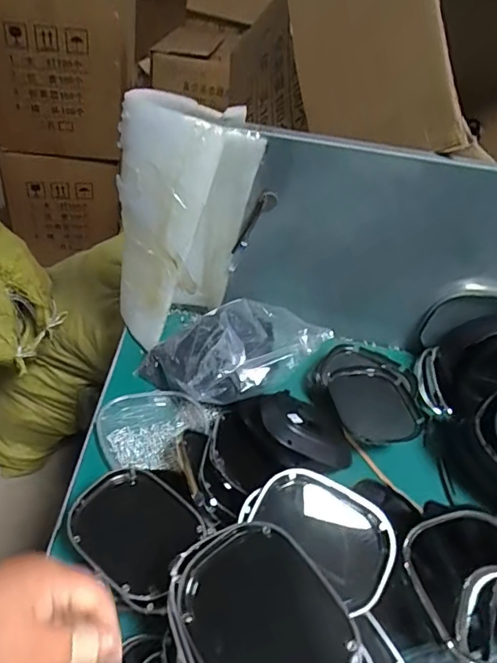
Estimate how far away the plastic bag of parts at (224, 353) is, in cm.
69.3
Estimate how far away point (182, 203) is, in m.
0.65
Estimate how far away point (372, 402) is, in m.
0.70
